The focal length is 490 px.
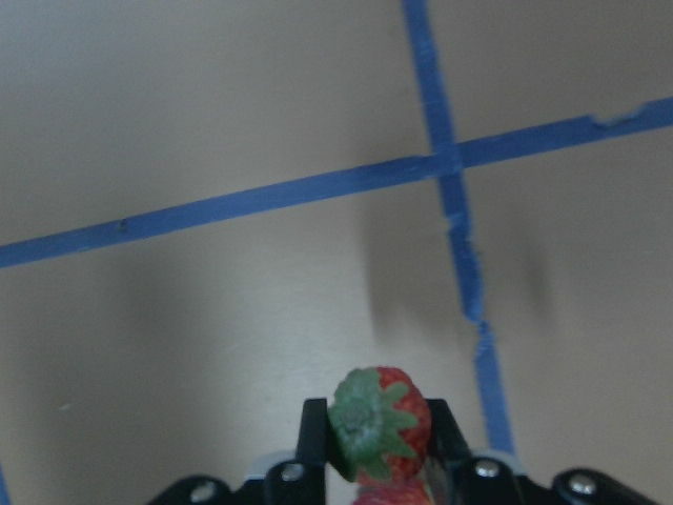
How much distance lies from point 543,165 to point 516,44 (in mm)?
45

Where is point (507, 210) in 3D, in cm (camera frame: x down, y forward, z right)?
(-1.6, 18.4, 6.4)

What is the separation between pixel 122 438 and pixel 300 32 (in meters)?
0.19

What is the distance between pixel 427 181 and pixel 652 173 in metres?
0.08

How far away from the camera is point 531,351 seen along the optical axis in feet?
0.62

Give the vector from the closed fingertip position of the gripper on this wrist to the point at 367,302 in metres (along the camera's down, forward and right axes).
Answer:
(-0.038, 0.036, 0.000)

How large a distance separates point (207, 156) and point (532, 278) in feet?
0.45

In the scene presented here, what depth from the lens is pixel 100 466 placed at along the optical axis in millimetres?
226

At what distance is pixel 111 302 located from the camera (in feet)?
0.70

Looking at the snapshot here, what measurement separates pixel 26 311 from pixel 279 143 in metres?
0.14

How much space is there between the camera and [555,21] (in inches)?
6.84

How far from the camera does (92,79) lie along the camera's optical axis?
0.20 meters

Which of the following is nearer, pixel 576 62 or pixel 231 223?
pixel 576 62

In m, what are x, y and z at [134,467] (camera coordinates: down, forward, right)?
(0.098, 0.223, -0.093)

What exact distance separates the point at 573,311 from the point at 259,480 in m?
0.13

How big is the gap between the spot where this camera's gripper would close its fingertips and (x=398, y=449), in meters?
0.03

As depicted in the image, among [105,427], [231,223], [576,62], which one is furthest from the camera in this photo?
[105,427]

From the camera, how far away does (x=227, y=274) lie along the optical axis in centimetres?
20.4

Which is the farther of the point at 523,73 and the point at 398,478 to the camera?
the point at 523,73

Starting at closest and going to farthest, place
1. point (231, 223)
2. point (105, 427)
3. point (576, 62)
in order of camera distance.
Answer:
point (576, 62) → point (231, 223) → point (105, 427)

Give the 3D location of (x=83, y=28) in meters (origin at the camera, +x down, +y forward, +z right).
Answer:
(-0.093, 0.201, -0.105)

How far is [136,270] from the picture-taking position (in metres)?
0.21

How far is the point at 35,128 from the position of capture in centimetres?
21.0

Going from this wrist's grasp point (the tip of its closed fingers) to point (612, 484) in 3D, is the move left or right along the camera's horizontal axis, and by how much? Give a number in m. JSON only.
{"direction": "right", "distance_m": 0.047}

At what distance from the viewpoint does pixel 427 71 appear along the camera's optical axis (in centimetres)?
18.2

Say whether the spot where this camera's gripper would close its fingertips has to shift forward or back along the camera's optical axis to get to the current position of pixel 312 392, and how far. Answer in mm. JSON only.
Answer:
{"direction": "forward", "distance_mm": 44}
